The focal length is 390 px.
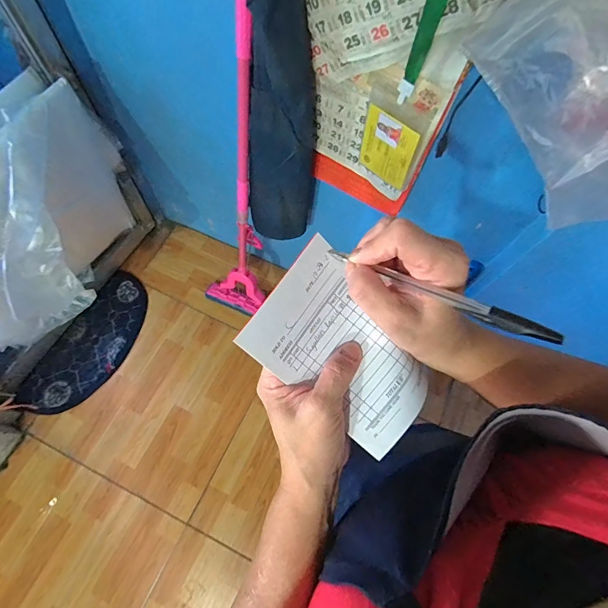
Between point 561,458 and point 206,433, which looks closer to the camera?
point 561,458

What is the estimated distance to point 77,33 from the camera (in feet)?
3.019

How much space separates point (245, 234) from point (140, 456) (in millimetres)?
838

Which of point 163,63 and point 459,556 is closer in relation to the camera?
point 459,556

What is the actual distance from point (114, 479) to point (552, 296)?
1.417m

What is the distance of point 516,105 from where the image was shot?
0.474 m

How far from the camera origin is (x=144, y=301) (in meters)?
1.530

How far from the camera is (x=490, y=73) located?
47.1 cm

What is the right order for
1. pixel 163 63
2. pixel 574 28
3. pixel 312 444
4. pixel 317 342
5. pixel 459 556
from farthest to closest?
pixel 163 63 → pixel 574 28 → pixel 317 342 → pixel 312 444 → pixel 459 556

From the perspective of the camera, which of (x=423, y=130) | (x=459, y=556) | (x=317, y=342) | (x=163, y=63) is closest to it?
(x=459, y=556)

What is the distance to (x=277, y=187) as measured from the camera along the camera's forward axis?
939 millimetres

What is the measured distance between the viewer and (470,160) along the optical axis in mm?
758

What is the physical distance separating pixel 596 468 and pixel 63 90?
1170 mm

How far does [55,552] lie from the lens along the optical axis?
121.4cm

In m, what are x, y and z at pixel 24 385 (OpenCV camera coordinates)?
(-0.965, 0.281, 1.328)

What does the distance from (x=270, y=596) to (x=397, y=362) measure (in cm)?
18.8

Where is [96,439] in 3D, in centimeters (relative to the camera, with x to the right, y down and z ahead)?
(-71.7, 46.8, 133.4)

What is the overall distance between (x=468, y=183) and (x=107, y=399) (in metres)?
1.337

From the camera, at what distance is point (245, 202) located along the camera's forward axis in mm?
1034

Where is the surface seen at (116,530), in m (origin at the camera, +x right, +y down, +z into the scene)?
(-0.599, 0.721, 1.229)

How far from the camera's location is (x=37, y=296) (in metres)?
0.916

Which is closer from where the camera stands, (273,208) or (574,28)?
(574,28)

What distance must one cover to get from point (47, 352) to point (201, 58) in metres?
1.151
